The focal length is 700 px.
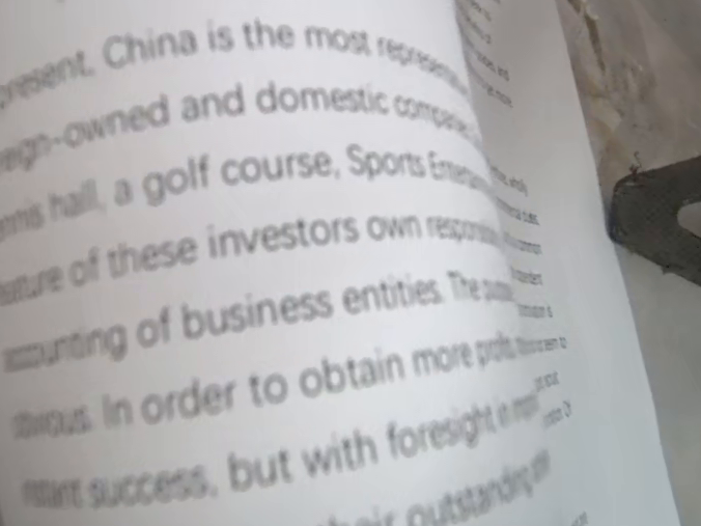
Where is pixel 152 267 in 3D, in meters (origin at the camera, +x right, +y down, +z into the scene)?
(-0.020, 0.000, 0.068)

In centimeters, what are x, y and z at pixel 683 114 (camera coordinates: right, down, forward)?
(10.0, -4.2, 21.6)

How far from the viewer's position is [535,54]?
0.183 metres

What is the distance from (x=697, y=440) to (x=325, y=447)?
0.151m

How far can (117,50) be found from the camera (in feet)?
0.227

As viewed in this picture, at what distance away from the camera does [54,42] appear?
71 millimetres

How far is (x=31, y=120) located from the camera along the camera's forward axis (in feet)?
0.236

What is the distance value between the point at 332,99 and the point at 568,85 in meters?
0.130

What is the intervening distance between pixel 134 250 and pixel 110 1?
2.5 centimetres

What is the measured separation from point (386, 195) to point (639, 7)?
0.176 m

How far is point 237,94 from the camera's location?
70 millimetres

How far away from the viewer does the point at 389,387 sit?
0.071 meters

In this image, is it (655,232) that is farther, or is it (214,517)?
(655,232)

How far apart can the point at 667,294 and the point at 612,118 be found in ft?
0.153

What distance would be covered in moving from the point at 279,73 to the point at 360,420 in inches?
1.35

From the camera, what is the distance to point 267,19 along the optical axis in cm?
7.3

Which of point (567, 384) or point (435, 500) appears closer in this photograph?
point (435, 500)

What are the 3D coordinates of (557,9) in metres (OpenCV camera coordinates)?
(0.057, -0.066, 0.194)

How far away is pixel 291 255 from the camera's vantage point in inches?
2.72

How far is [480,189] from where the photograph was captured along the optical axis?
9.3 centimetres

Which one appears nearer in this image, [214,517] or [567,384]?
[214,517]
